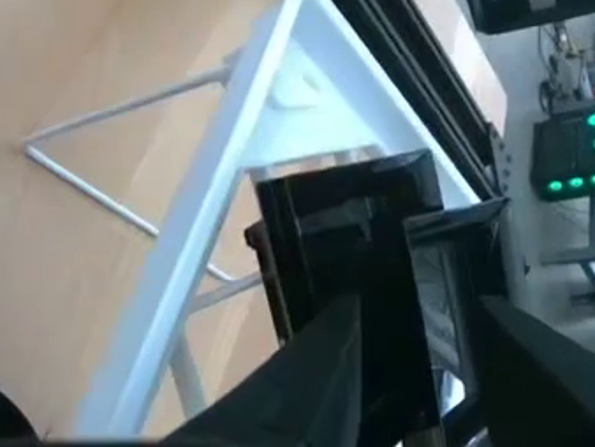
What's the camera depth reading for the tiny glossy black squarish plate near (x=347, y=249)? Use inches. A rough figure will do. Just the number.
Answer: 4
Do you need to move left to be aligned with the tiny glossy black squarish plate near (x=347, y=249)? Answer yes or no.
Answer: yes
